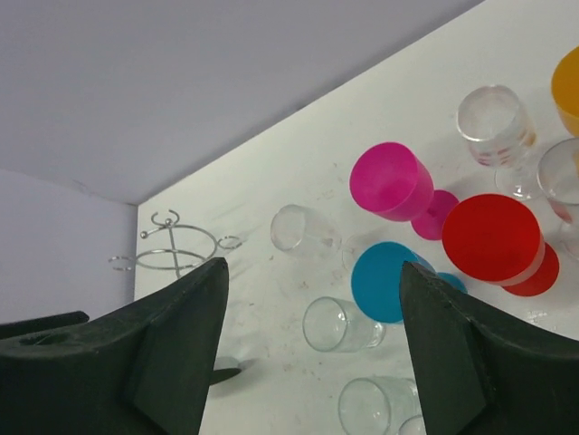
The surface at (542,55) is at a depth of 50.7 cm.
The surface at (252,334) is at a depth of 71.2 cm.
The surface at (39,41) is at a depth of 60.7 cm.
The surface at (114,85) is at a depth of 70.2 cm.
